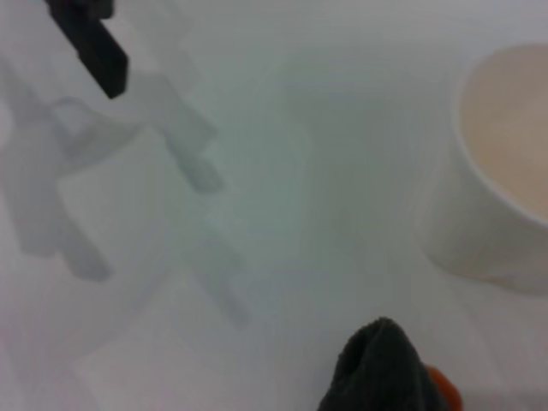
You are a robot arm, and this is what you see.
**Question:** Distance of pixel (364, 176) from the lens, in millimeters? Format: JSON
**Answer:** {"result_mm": 257}

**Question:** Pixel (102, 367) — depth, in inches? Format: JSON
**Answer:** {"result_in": 8}

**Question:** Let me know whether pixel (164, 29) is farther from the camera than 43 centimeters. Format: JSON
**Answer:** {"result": false}

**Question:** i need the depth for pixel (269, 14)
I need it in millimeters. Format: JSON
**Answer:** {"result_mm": 293}

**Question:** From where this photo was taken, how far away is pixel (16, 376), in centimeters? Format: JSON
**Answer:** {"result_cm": 21}

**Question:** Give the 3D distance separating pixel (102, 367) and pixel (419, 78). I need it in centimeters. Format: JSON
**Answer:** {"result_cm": 21}

